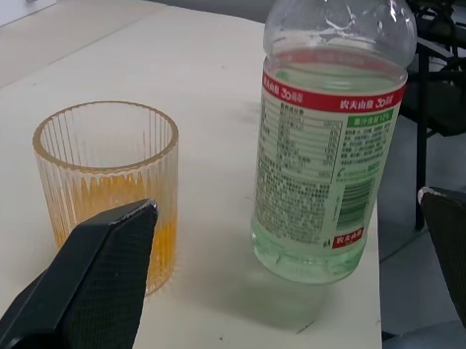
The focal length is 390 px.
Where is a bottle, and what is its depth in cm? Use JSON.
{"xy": [339, 33], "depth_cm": 15.0}
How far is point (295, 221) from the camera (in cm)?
18.7
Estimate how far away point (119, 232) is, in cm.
7.7
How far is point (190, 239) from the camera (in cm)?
26.7
